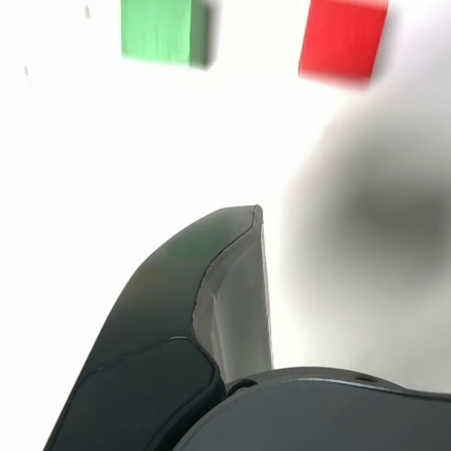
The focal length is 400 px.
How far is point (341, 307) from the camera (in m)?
0.309
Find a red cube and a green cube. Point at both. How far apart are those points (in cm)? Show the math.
Red cube: pixel (344, 28), depth ~ 20.7 cm
Green cube: pixel (163, 31), depth ~ 21.6 cm
Offset in the image plane ~ 9.6 cm
Depth offset = 21.6 - 20.7 = 0.9 cm
Total distance = sqrt(offset in the image plane**2 + depth offset**2) = sqrt(9.6**2 + 0.9**2) = 9.6 cm
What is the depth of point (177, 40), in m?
0.217
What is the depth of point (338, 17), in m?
0.205
